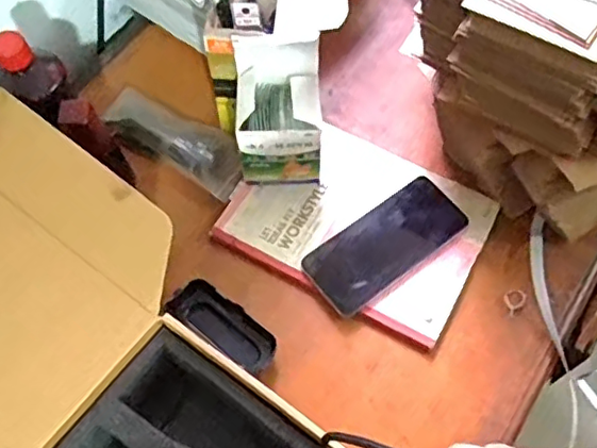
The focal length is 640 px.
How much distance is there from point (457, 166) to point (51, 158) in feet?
1.353

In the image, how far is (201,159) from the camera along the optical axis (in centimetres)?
67.3

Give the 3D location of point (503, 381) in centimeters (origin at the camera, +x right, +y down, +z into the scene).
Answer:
(19.0, 14.6, 58.5)

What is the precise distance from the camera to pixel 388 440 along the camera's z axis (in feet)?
1.861

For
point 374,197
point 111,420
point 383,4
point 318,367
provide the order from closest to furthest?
point 111,420
point 318,367
point 374,197
point 383,4

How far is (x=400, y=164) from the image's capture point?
0.698 meters

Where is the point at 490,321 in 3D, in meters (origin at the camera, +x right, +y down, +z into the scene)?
(0.186, 0.095, 0.615)

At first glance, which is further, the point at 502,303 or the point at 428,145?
the point at 428,145

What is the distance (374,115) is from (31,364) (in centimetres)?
44.7

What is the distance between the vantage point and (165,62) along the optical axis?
751 mm

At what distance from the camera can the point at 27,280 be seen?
542mm

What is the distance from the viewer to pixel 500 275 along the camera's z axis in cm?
63.9

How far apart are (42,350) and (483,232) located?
0.433 meters

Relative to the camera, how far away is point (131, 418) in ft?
1.645

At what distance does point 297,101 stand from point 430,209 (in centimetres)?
17.6

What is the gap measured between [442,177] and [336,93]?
0.549ft

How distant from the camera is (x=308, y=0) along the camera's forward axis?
58.2 cm

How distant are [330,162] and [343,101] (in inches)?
3.72

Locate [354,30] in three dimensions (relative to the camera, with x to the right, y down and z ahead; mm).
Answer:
(69, -238, 787)

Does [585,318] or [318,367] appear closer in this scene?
[318,367]

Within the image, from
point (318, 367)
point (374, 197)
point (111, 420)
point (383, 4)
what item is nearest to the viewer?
point (111, 420)

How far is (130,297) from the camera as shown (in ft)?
1.745

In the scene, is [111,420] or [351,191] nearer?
[111,420]
